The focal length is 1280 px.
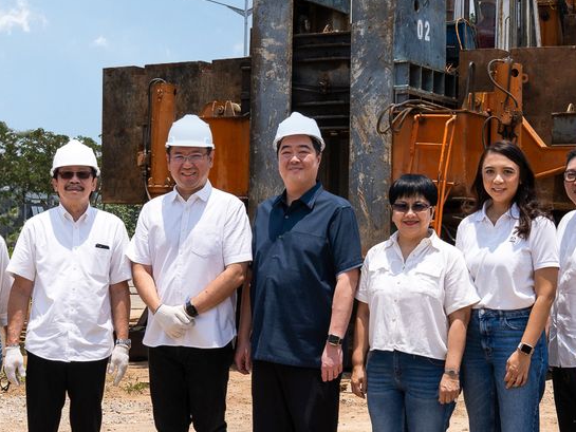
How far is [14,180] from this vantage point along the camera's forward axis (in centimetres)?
5635

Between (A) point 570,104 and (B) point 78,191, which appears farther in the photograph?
(A) point 570,104

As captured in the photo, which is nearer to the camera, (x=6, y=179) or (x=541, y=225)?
(x=541, y=225)

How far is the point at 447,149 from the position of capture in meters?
13.4

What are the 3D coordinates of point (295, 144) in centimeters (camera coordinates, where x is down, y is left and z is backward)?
(-34, -4, -617)

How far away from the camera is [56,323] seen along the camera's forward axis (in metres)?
6.38

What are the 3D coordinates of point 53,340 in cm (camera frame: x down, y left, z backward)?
(62, 117, -637)

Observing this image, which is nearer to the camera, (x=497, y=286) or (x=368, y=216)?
(x=497, y=286)

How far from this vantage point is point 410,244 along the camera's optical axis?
5.96 m

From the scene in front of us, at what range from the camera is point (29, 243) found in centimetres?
648

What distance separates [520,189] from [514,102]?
7932mm

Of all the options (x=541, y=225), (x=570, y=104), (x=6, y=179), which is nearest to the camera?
(x=541, y=225)

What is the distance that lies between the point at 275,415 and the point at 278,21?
29.7ft

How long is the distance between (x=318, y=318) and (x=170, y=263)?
81cm

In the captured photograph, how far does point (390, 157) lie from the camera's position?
13.8 metres

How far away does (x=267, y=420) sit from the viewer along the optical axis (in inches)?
246

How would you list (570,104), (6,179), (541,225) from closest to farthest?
(541,225) < (570,104) < (6,179)

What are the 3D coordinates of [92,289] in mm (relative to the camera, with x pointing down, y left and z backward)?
(372, 982, -6423)

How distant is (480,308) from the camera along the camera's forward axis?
587cm

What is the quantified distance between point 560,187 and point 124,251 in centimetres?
814

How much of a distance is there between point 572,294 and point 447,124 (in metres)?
7.75

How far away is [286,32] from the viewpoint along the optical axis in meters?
14.7

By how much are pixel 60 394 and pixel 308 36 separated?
8.96 metres
